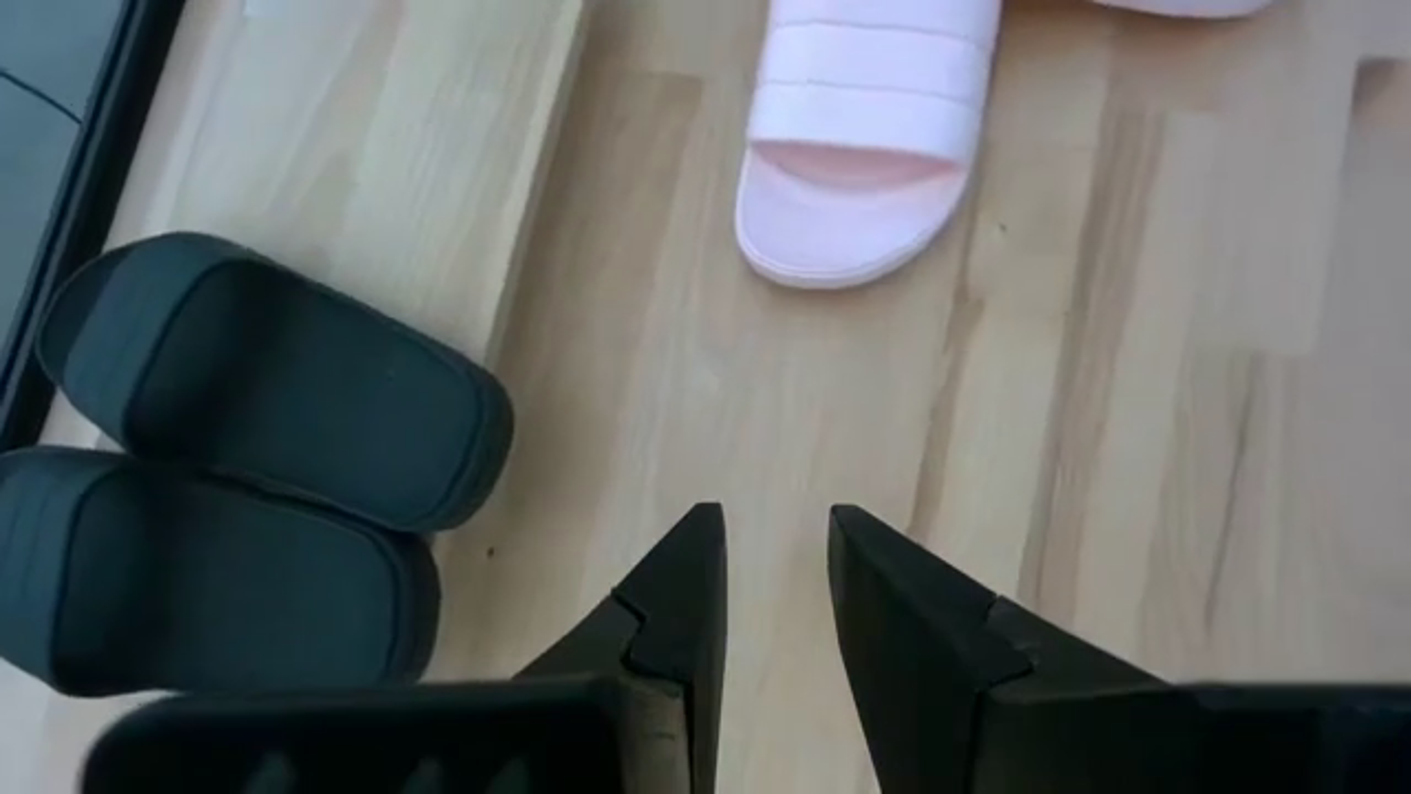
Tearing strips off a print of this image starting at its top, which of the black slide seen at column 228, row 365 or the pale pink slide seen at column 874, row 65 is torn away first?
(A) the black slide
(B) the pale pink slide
(B)
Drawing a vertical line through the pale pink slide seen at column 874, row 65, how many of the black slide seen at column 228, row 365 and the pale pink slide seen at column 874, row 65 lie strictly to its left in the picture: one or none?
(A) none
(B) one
(B)
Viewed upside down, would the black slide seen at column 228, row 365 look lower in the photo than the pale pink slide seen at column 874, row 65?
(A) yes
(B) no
(B)
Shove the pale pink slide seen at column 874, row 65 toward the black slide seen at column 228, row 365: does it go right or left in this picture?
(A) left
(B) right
(A)
